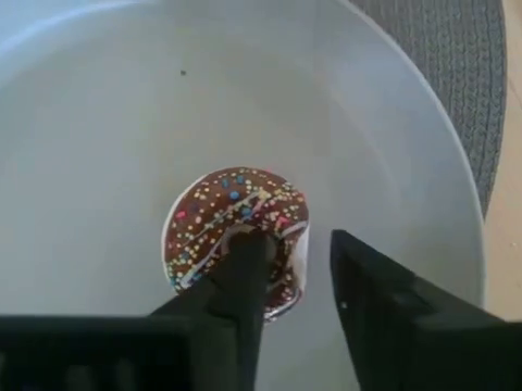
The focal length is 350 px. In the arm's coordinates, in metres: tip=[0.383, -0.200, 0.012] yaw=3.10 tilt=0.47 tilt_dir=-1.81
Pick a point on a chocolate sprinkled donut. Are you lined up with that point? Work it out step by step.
Chocolate sprinkled donut: at (211, 210)
Going straight down, the gripper lands at: (294, 254)
Error right in the picture ≈ -0.025 m
Error up in the picture ≈ 0.013 m
Picture right, in the arm's axes = (cos(yaw), sin(yaw)) = (cos(3.10), sin(3.10)) = (-0.999, 0.042)
Picture up, in the arm's axes = (-sin(yaw), cos(yaw)) = (-0.042, -0.999)
Move = error right * picture right + error up * picture up = -0.025 * (-0.999, 0.042) + 0.013 * (-0.042, -0.999) = (0.024, -0.014) m
Goal = tip + move = (0.383, -0.200) + (0.024, -0.014) = (0.407, -0.214) m
Distance to move = sqrt(0.024^2 + (-0.014)^2) = 0.028 m
Lined up (within 0.02 m)? 0.028 >= 0.02, so no
